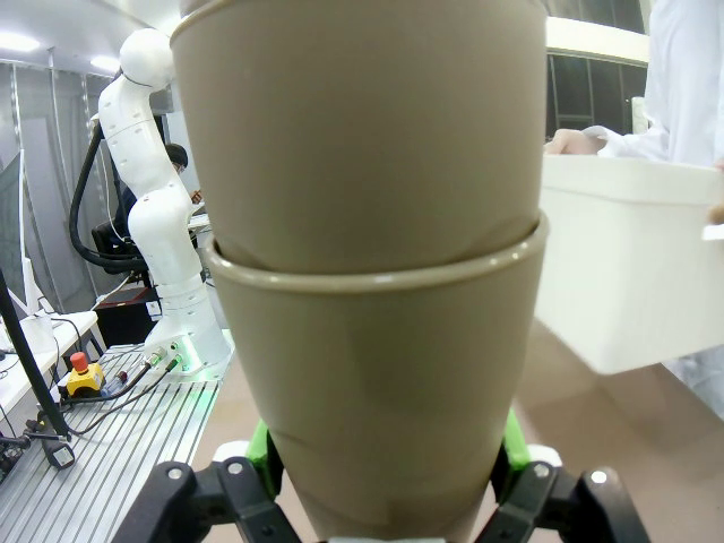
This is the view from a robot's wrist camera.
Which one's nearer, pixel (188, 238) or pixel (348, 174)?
Pixel (348, 174)
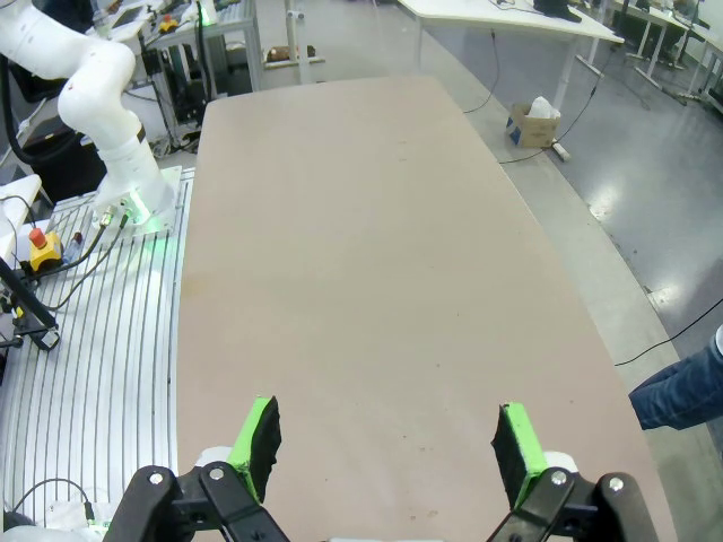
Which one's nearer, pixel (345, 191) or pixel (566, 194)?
Pixel (345, 191)
